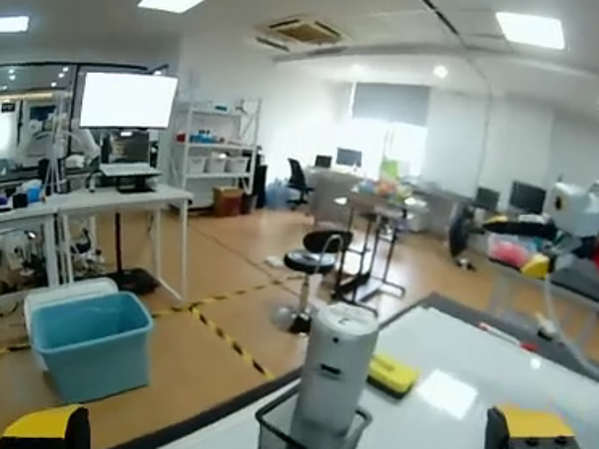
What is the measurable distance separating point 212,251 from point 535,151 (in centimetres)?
411.9

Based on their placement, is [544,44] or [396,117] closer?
[544,44]

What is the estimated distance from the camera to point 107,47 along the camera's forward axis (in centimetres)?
429.8

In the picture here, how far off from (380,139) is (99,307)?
15.911ft

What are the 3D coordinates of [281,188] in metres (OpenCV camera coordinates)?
(-0.281, -0.583, 5.455)

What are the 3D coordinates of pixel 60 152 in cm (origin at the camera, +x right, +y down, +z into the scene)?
(-187.8, -63.3, 220.0)

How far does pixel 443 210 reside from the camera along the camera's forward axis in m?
4.83

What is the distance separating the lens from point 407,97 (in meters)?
4.90

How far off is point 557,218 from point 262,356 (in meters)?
1.61

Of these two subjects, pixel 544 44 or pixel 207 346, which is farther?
pixel 544 44

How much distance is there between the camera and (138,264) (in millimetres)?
2724

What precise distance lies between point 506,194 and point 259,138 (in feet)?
12.24

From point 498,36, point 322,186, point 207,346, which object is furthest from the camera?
point 322,186

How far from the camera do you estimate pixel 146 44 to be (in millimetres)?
4421

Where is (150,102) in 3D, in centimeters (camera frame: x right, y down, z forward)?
(-94.2, -81.0, 196.6)

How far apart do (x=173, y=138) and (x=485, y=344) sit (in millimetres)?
4751

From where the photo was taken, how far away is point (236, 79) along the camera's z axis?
15.787ft

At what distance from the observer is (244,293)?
7.978 ft

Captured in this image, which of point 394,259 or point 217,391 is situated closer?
point 217,391

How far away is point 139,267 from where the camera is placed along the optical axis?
8.687 feet

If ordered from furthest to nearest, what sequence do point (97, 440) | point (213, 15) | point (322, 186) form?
point (322, 186), point (213, 15), point (97, 440)

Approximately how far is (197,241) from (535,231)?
328.5cm

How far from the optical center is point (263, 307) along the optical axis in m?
2.26
